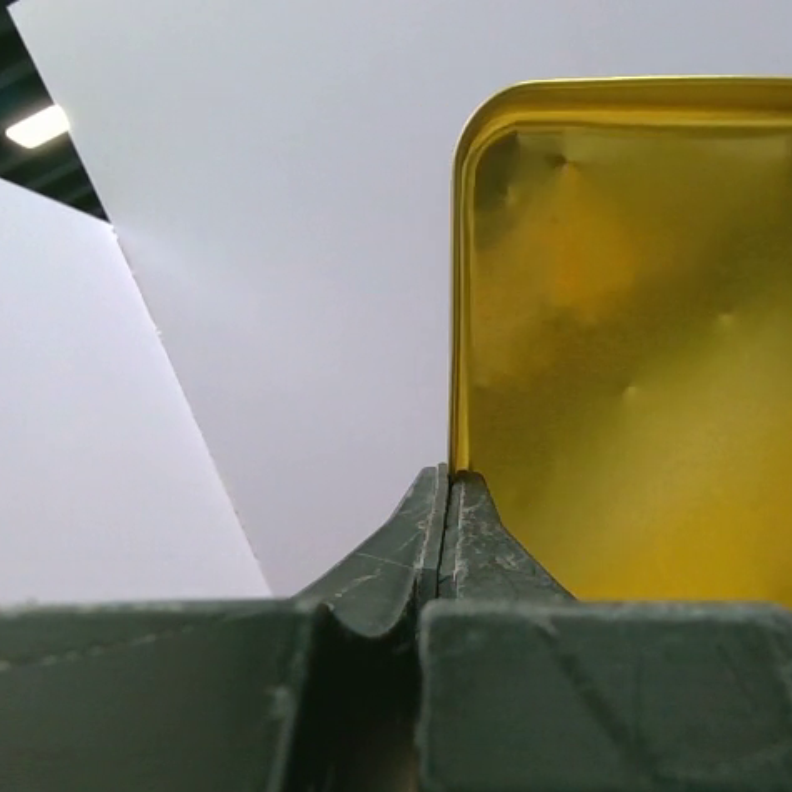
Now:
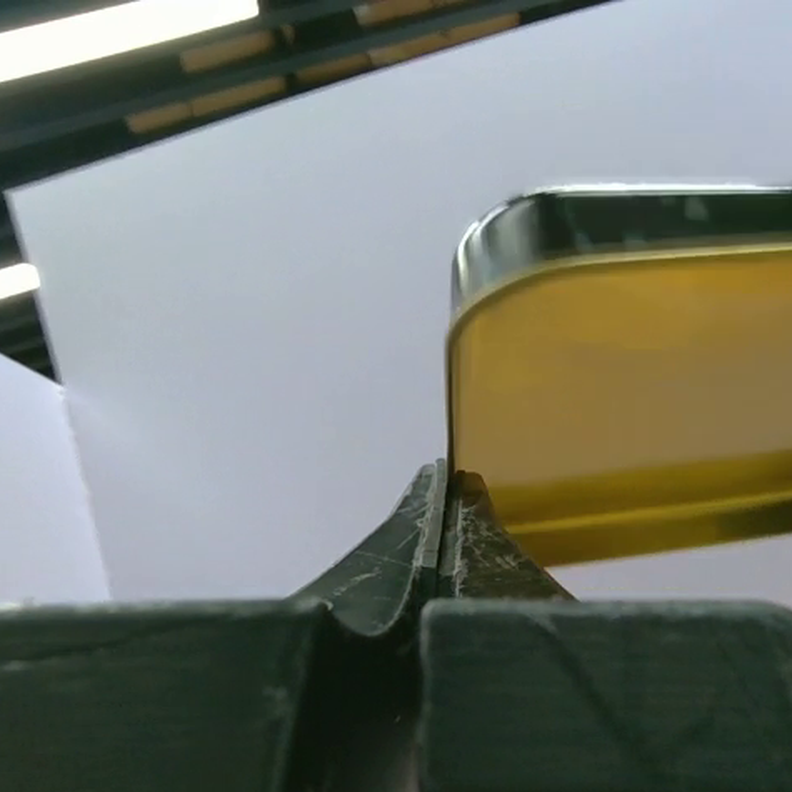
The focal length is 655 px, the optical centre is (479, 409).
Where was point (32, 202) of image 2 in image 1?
[35, 18]
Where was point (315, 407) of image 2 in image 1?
[374, 225]
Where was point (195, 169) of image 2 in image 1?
out of view
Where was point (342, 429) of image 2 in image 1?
[405, 246]
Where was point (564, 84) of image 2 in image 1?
out of view
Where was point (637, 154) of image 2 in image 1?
out of view
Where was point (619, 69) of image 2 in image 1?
out of view
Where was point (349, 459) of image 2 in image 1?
[416, 279]
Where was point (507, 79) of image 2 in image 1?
out of view
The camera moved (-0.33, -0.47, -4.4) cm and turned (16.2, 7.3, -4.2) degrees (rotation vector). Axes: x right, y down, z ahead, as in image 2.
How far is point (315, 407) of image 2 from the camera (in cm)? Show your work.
Match in image 1: (374, 225)
Lens distortion: small
Corrected for the turn = (374, 225) rotated by (-16.2, -7.3, 4.2) degrees = (299, 402)
Parallax in x = 299 - 315 = -16 px
Pixels from centre = 299 - 479 = -180 px
Depth = (focal length * move right - pixels from centre * move ahead) / parallax = (655 * (-0.33) - (-180) * (-4.4)) / (-16) = (-216.15 - 792) / (-16) = -1008.15 / (-16) = 63.0 cm
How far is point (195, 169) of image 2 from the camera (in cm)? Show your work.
Match in image 1: out of view, so can't triangulate
Depth ~ 68.2 cm
